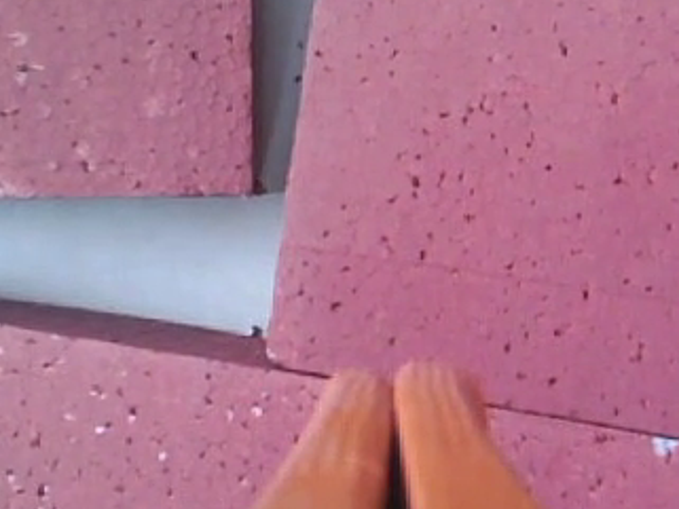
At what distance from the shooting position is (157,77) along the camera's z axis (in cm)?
23.5

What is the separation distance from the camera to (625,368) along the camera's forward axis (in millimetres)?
214

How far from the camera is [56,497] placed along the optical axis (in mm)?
241

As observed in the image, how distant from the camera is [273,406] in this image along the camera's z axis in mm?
230

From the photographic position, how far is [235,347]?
0.258 metres

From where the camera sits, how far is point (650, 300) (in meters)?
0.213

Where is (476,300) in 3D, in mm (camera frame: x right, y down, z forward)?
(29, 10, 220)

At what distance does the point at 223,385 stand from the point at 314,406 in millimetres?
21

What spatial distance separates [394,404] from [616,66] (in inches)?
5.24

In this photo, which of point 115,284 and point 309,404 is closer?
point 309,404

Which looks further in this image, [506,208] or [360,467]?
[506,208]

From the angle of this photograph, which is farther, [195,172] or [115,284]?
[115,284]

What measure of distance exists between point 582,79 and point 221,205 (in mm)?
113

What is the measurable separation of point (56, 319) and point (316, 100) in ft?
0.302

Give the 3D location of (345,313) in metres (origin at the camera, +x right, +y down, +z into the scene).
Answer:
(0.001, 0.013, 0.226)

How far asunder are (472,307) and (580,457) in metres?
0.037

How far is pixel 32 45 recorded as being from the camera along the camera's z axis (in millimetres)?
234

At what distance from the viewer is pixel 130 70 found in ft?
0.771

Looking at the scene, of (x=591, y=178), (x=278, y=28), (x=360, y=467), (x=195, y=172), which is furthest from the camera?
(x=278, y=28)

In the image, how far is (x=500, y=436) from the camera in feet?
0.714

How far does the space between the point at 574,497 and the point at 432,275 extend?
5.3 centimetres

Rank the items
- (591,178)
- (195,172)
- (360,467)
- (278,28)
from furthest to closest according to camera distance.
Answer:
(278,28)
(195,172)
(591,178)
(360,467)

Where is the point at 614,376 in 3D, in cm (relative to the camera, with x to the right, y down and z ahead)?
(5.6, 2.5, 21.4)
